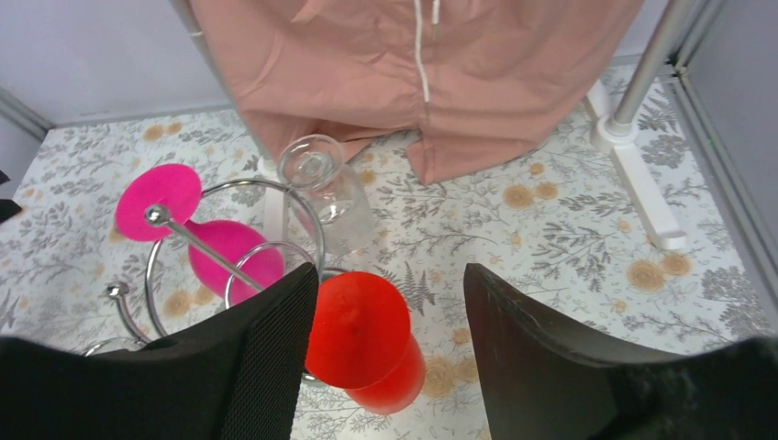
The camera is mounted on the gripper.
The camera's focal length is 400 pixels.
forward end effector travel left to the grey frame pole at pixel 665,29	34.1 cm
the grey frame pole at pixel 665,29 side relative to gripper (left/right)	Right
